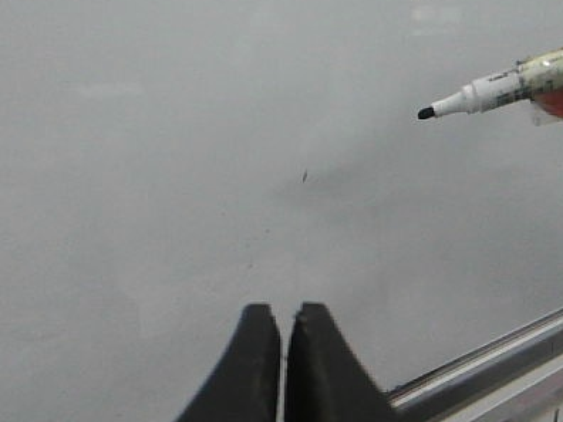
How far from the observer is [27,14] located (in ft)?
0.88

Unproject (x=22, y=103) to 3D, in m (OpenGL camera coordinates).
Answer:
(-0.103, 0.043, -0.278)

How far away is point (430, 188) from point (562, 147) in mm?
149

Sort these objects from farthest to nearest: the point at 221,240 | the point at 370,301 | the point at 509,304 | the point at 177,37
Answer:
1. the point at 509,304
2. the point at 370,301
3. the point at 221,240
4. the point at 177,37

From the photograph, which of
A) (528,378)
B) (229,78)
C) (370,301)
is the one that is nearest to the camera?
(229,78)

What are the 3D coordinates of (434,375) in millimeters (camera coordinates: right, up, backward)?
(107, -114, -501)

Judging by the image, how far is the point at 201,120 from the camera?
0.33 meters

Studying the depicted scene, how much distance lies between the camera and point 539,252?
21.60 inches

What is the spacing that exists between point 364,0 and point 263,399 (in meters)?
0.32

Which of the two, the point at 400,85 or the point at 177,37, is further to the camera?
the point at 400,85

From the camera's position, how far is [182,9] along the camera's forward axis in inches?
12.14

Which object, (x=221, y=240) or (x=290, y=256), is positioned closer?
(x=221, y=240)

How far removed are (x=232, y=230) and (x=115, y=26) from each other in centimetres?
11.9

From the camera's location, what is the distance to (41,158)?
289mm

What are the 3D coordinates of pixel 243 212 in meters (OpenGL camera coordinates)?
(-0.019, -0.001, -0.360)

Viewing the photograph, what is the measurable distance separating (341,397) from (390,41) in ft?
1.09

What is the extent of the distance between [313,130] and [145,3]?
117 millimetres

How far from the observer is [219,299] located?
1.198ft

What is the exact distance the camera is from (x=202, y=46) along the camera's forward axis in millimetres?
319

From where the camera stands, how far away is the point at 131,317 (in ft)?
1.10

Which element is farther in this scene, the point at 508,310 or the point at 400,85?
the point at 508,310

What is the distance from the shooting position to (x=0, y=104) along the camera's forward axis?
27.3cm

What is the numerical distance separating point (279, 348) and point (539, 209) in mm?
476
